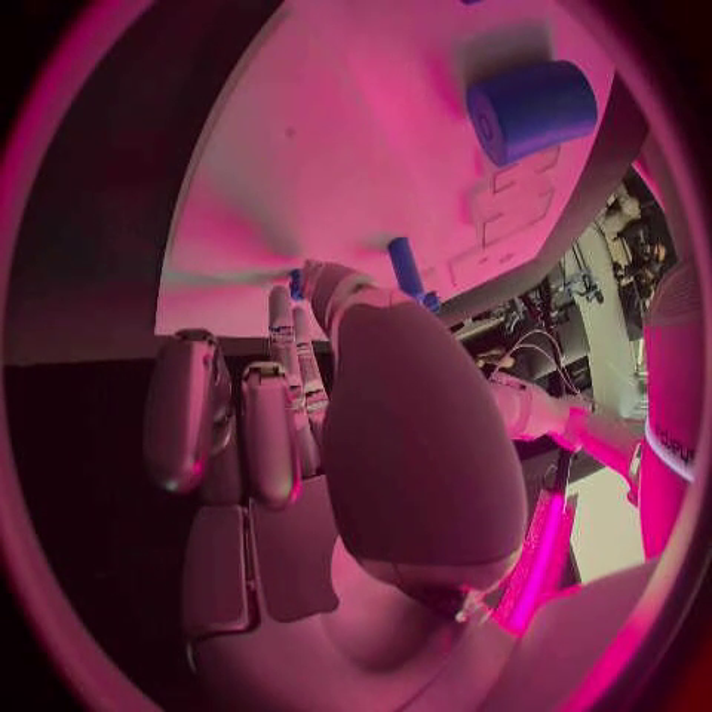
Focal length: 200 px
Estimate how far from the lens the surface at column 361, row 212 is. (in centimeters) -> 10.8 centimeters
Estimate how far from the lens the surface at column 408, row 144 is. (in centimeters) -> 7.5 centimeters
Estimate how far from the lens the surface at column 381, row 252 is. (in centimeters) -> 15.1 centimeters
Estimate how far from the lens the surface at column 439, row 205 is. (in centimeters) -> 11.8 centimeters
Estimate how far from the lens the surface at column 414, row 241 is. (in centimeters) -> 15.0 centimeters
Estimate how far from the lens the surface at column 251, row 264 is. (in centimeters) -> 11.4 centimeters
